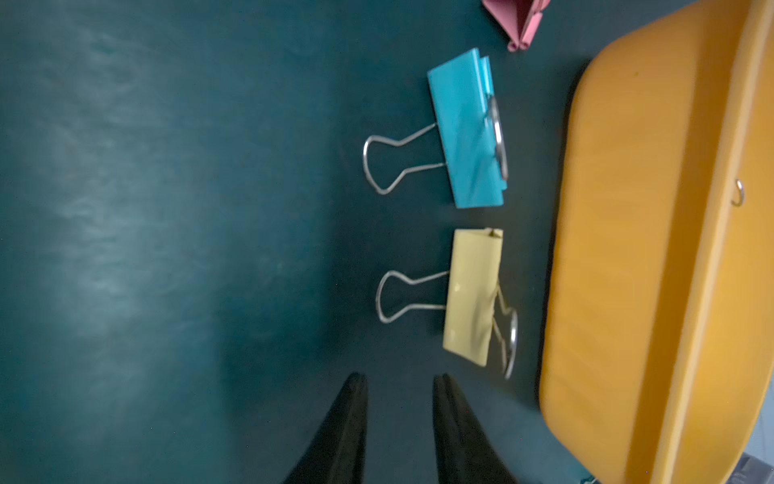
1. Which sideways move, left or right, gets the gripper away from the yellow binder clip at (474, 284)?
left
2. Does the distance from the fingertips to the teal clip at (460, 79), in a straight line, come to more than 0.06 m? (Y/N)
Y
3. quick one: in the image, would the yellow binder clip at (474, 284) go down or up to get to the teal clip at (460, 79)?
up
